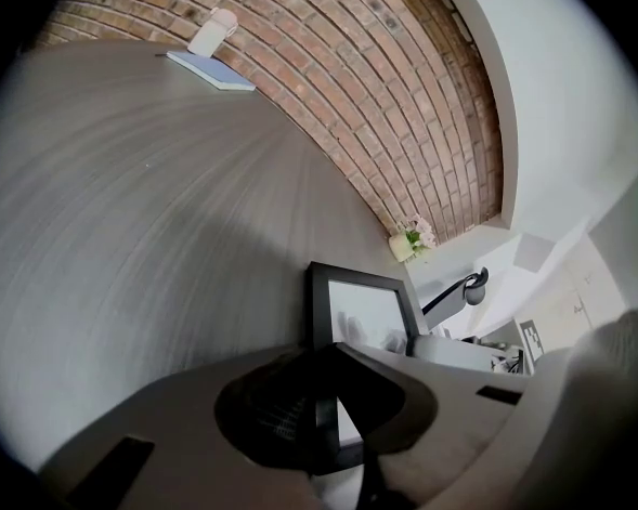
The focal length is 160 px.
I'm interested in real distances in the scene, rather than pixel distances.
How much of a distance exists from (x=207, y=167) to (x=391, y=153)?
628 mm

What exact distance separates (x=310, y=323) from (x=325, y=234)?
0.423ft

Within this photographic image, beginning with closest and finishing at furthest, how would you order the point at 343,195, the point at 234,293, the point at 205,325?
the point at 205,325
the point at 234,293
the point at 343,195

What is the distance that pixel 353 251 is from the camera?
0.271 metres

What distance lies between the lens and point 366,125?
45.5 centimetres

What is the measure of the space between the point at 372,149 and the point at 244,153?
524 mm

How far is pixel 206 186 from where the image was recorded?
104 mm

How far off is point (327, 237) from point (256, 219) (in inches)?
4.26

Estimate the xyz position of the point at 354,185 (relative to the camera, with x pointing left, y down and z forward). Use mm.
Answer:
(-143, -282, 625)

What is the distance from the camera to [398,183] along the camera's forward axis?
2.017ft

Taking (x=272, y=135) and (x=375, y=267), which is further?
(x=375, y=267)

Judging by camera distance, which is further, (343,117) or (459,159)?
(459,159)

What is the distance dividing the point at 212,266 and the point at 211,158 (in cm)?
10.5

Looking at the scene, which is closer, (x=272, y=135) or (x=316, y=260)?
(x=316, y=260)

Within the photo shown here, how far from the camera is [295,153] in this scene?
0.292 meters

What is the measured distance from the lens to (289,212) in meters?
0.175

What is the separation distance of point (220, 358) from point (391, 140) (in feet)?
2.292

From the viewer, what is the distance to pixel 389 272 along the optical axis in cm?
42.1

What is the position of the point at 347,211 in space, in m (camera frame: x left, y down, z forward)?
(-0.065, -0.100, 0.366)

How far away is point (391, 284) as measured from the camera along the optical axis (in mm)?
158

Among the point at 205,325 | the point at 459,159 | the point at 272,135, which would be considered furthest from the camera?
the point at 459,159

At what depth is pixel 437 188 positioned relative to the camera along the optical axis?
2.040ft

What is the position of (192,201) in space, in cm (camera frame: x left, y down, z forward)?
(8.4, -3.6, 9.0)
